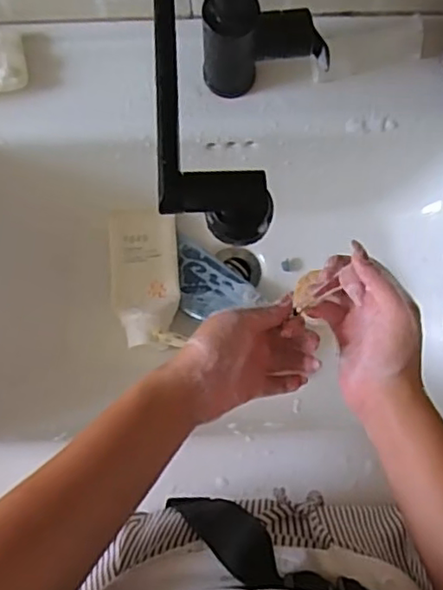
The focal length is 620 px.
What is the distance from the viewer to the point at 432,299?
65.6cm

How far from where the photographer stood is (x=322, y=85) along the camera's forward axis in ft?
1.967

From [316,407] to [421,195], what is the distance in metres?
0.254

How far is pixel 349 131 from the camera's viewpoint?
0.608 metres

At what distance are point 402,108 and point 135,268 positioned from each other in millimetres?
330

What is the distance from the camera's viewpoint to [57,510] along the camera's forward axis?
36.7cm

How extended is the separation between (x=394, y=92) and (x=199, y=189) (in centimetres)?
29.8

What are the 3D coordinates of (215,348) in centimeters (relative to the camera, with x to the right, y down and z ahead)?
(-0.4, 3.7, 43.5)

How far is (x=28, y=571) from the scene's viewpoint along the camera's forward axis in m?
0.347

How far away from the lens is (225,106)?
0.607 m

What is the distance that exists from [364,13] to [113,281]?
0.385m

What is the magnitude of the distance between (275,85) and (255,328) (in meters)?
0.273

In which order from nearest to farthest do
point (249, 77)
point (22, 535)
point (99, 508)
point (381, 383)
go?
point (22, 535)
point (99, 508)
point (381, 383)
point (249, 77)

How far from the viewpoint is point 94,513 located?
1.260 ft

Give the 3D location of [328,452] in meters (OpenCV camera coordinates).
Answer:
(0.093, 0.138, 0.541)

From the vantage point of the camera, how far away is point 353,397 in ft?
1.455

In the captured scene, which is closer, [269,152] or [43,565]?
[43,565]

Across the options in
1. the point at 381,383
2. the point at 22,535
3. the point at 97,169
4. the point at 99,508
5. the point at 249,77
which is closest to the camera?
the point at 22,535

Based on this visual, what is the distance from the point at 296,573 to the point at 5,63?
0.505 m

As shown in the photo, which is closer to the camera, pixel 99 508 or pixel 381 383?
pixel 99 508

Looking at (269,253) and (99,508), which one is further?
(269,253)

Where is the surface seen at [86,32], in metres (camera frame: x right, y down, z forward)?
(-0.135, -0.263, 0.614)

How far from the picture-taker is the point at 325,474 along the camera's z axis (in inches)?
20.91
